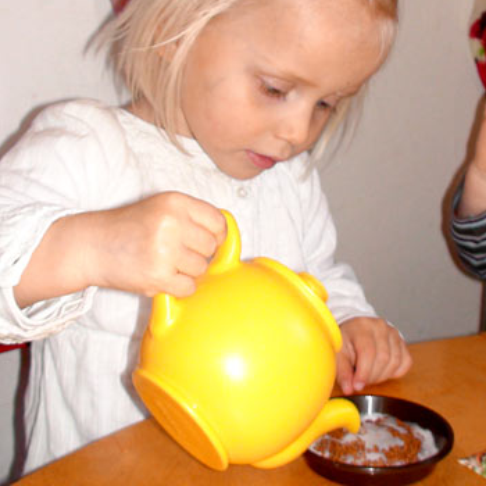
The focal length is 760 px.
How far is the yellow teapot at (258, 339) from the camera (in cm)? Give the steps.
Edges: (157, 295), (329, 432)
Actual size ≈ 15.1 cm
Apparent size = √((329 - 157)² + (432 - 295)²) = 220 px
Depth = focal length · actual size / apparent size = 760 · 15.1 / 220 = 52.2 cm
